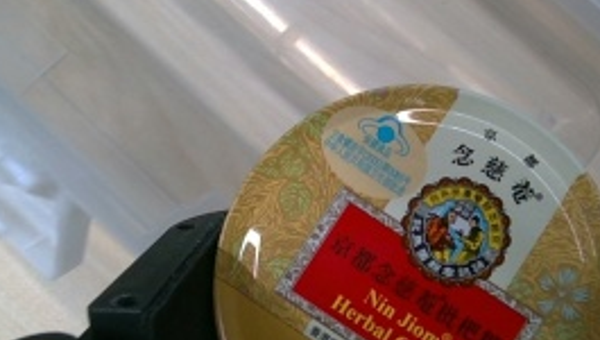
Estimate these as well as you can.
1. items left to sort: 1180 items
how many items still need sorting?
there are 1180 items left to sort.
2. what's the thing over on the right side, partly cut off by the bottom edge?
a nin jiom herbal candy tin
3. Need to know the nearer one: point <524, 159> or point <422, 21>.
In the depth comparison of point <524, 159> and point <422, 21>, the closer one is point <524, 159>.
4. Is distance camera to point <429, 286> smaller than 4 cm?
No.
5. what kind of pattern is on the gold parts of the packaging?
leaves and flowers
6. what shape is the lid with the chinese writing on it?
it's round.
